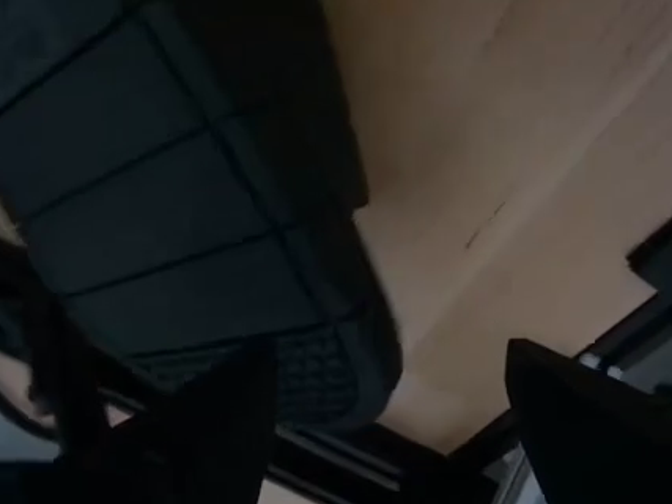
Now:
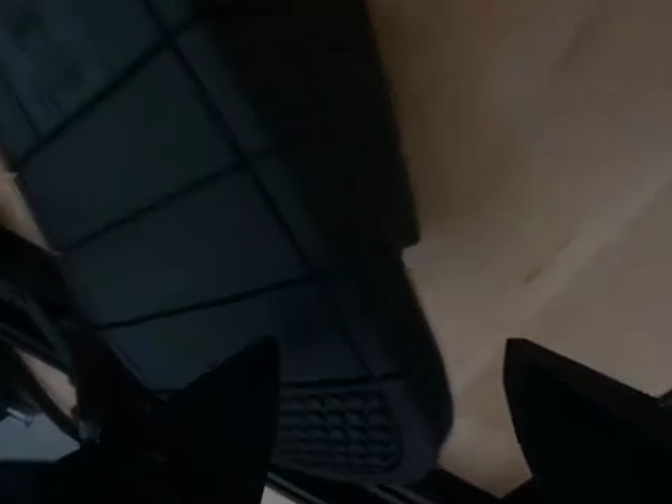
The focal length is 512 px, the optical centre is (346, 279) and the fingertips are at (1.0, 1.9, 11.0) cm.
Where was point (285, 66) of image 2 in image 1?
[247, 42]
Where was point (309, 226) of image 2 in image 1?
[271, 185]
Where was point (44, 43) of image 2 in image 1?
[2, 13]
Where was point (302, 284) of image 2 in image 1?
[263, 238]
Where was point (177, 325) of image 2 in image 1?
[141, 290]
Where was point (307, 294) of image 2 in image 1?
[268, 246]
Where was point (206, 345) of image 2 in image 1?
[171, 308]
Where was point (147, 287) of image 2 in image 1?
[111, 254]
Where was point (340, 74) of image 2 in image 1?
[296, 51]
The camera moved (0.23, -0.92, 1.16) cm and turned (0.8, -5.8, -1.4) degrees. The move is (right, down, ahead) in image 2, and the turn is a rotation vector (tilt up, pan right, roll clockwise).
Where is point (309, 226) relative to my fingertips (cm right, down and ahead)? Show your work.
Same point in image 1: (271, 185)
Lens distortion: small
With the camera's turn undone = (271, 185) rotated by (-0.8, 5.8, 1.4) degrees = (326, 192)
Shift in y = 192 − 226 = -34 px
Pixels from centre = 192 − 279 = -87 px
Depth = (focal length × move down − pixels from centre × move ahead) ÷ shift = (512 × (-0.92) − (-87) × 1.16) ÷ (-34) = (-471.04 − (-100.92)) ÷ (-34) = -370.12 ÷ (-34) = 10.9 cm
Right of the camera = (x − centre x) × depth ÷ focal length = (309 − 346) × 10.9 ÷ 512 = -0.8 cm
Down from the camera = (y − centre y) × depth ÷ focal length = (226 − 279) × 10.9 ÷ 512 = -1.1 cm
Offset = (right, down, depth) − fingertips = (-0.8, -1.1, 10.9) − (1.0, 1.9, 11.0) = (-1.8, -3.0, -0.1) cm
Would closing now pinch that exact spot? no
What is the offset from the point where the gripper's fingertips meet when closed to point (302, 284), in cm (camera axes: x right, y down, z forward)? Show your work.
Same point in image 1: (263, 238)
Lens distortion: small
With the camera's turn undone = (263, 238) rotated by (-0.8, 5.8, 1.4) degrees = (316, 244)
Shift in y = 244 − 284 = -40 px
Pixels from centre = 244 − 279 = -35 px
Depth = (focal length × move down − pixels from centre × move ahead) ÷ shift = (512 × (-0.92) − (-35) × 1.16) ÷ (-40) = (-471.04 − (-40.6)) ÷ (-40) = -430.44 ÷ (-40) = 10.8 cm
Right of the camera = (x − centre x) × depth ÷ focal length = (302 − 346) × 10.8 ÷ 512 = -0.9 cm
Down from the camera = (y − centre y) × depth ÷ focal length = (284 − 279) × 10.8 ÷ 512 = 0.1 cm
Offset = (right, down, depth) − fingertips = (-0.9, 0.1, 10.8) − (1.0, 1.9, 11.0) = (-1.9, -1.8, -0.2) cm
Would closing now pinch that exact spot? maybe
